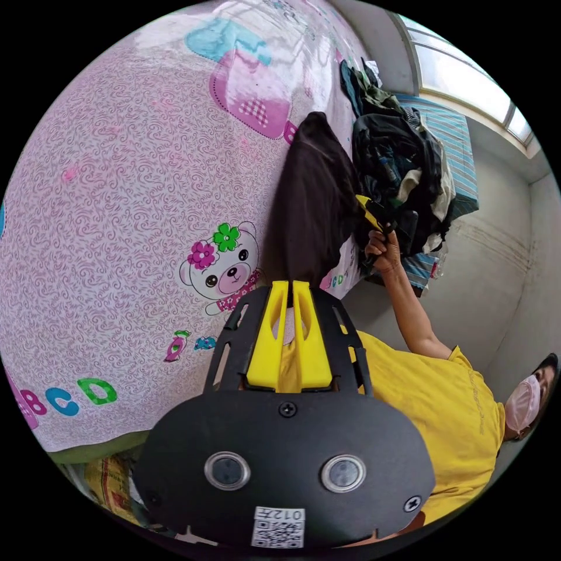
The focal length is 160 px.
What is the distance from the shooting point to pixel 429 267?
1337mm

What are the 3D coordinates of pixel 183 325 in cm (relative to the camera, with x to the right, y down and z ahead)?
(-11.8, 4.7, 17.0)

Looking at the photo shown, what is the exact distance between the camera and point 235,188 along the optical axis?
0.171 meters

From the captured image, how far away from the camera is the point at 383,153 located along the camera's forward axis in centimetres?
47.8

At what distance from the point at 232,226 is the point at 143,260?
109 mm

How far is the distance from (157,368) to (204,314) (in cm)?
9.3

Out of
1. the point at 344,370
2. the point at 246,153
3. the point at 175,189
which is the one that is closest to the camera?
the point at 344,370

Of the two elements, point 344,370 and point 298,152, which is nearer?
point 344,370

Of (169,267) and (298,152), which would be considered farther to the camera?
(298,152)

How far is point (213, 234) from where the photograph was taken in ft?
0.563

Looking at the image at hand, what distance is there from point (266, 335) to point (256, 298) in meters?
0.029

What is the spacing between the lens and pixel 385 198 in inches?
23.45

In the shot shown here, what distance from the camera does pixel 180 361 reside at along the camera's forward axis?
0.575 feet

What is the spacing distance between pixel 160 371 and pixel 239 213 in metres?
0.220

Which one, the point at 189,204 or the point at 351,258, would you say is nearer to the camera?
the point at 189,204

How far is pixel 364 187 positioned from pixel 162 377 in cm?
77.5

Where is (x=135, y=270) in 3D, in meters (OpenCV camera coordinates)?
(-0.131, -0.013, 0.111)

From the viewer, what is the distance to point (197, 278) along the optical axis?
173 millimetres

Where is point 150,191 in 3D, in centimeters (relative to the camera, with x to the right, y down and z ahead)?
(-11.4, -8.1, 9.9)

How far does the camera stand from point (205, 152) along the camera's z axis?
12.5 cm

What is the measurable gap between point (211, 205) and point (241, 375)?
168 mm

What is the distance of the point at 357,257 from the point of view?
37.83 inches

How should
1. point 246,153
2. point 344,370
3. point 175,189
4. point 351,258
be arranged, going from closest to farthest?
point 344,370, point 175,189, point 246,153, point 351,258
